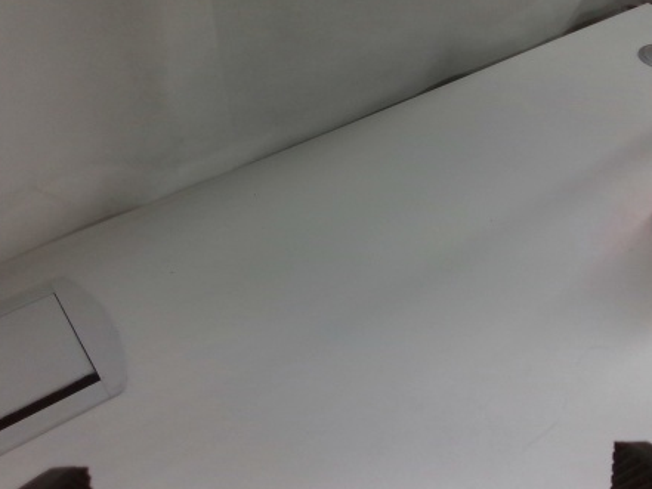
1. Tell me how far into the scene the point at [630, 211] sits, measured from the camera.
493 mm
2. Can you tell how far the point at [617, 226] is from the camera?
485 mm
3. Find the depth of the point at [87, 358].
462 mm
4. Less than 200 mm from the camera: is that where the point at [163, 412] is? Write 1 for yes and 0 for no.
0
5. Is the gap between the camera and the point at [593, 178] smaller than 200 mm? Write 1 for yes and 0 for no.
0
6. How far away from the viewer does the point at [634, 365] sit?
414 mm
7. How far is the point at [232, 364] from where the picture was taken?
452 mm
8. Please give distance of the point at [232, 364] from the point at [634, 365].
262 mm
